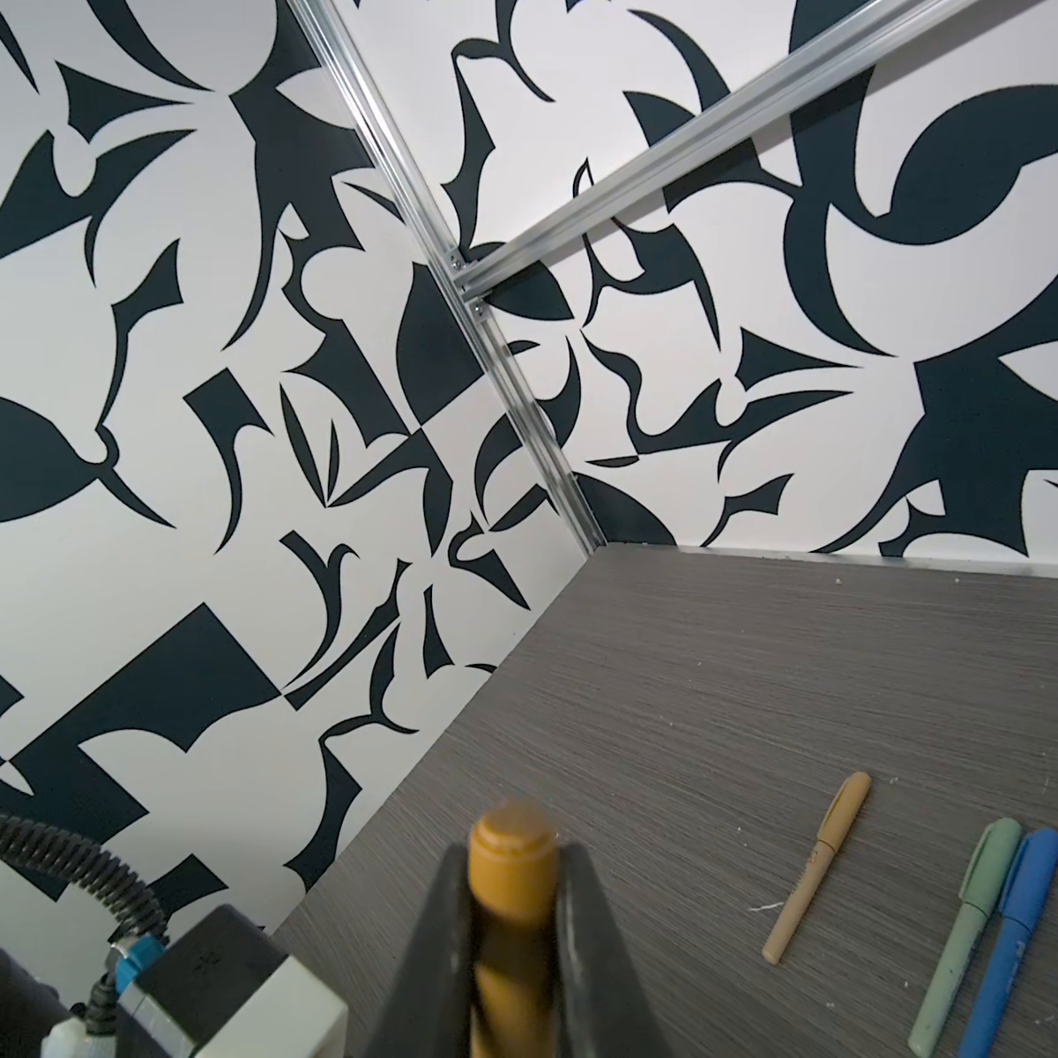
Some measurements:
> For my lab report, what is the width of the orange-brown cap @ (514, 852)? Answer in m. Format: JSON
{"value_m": 0.012}
